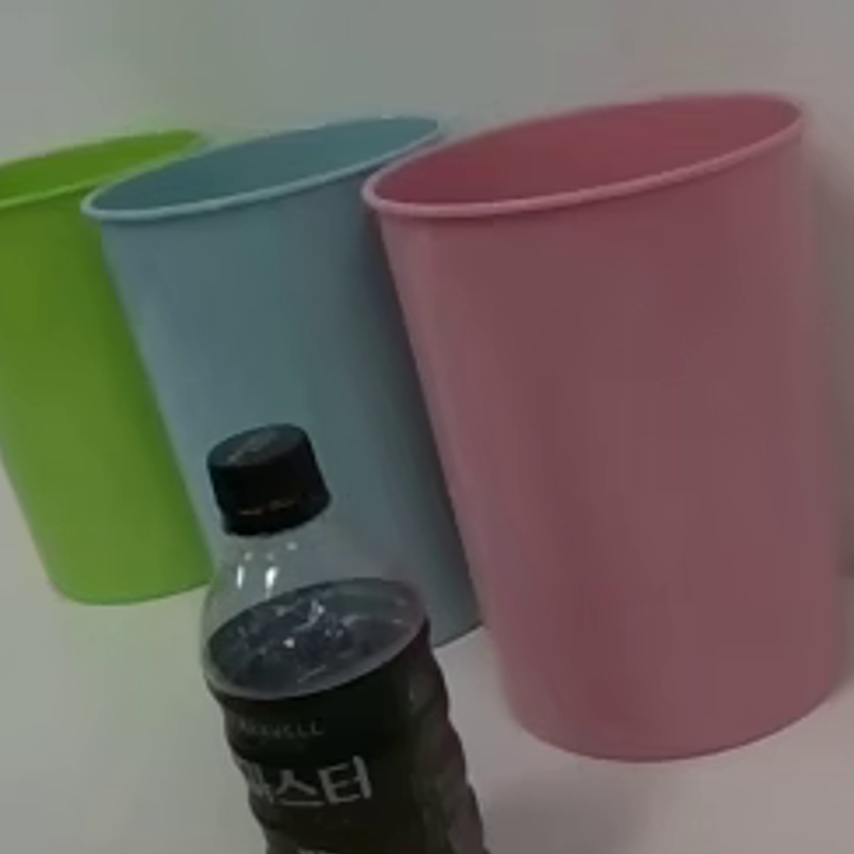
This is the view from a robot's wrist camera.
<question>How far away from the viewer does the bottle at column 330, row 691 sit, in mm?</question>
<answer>387mm</answer>
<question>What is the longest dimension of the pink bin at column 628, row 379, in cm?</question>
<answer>26.7cm</answer>
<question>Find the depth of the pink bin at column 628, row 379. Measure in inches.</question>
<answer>18.4in</answer>
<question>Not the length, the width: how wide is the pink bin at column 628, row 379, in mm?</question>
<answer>143mm</answer>
